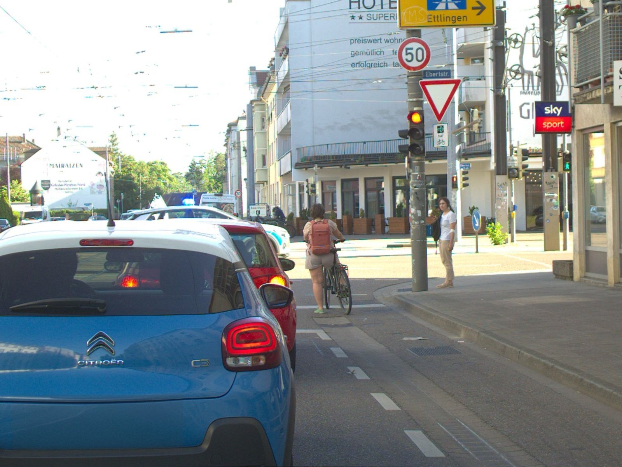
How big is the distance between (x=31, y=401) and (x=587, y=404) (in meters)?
6.03

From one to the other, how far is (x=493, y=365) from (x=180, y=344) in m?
7.93

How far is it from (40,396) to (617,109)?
17.1 meters

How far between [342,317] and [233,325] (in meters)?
14.1

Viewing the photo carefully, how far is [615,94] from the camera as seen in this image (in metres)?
19.2

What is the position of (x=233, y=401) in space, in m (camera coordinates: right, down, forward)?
(-0.33, 0.70, 5.64)

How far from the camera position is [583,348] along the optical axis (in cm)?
1322

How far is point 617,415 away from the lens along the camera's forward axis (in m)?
9.88

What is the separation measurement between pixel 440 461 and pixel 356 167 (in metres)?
65.3

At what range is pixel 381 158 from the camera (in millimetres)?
67336

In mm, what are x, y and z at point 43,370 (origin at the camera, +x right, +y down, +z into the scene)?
(-1120, 570, 5575)

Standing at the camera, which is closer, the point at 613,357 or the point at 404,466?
the point at 404,466

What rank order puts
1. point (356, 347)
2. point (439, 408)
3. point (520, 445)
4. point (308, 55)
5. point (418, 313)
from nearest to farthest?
point (520, 445) → point (439, 408) → point (356, 347) → point (418, 313) → point (308, 55)

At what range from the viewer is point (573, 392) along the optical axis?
11.1m

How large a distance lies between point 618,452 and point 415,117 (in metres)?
66.4

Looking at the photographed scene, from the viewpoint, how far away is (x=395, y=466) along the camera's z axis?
811 cm

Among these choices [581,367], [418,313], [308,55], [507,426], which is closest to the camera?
[507,426]

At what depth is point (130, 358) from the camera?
5.60 meters

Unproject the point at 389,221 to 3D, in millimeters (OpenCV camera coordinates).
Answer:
(3939, -614, 67046)

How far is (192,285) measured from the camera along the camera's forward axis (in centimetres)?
585

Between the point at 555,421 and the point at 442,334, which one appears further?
the point at 442,334

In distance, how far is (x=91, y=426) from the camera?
554cm
